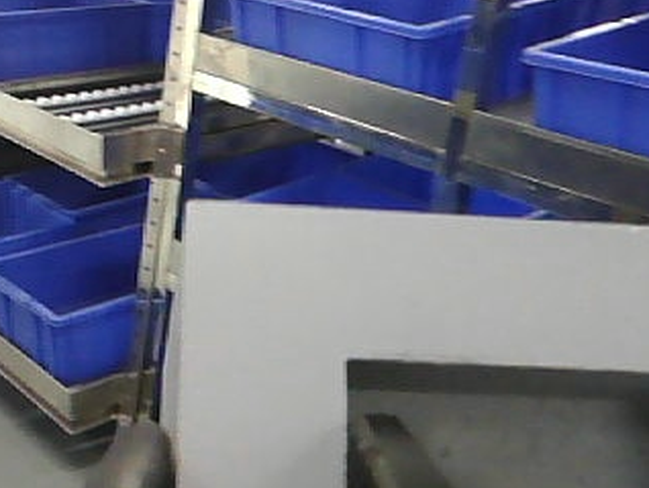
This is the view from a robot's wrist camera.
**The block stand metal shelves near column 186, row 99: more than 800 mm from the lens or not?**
Yes.

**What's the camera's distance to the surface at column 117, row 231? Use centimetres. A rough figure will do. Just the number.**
245

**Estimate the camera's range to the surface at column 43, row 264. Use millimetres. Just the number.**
2339

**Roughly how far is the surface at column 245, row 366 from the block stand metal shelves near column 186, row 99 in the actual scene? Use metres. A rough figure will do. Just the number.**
1.85

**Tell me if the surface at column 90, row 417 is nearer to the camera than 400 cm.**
Yes.

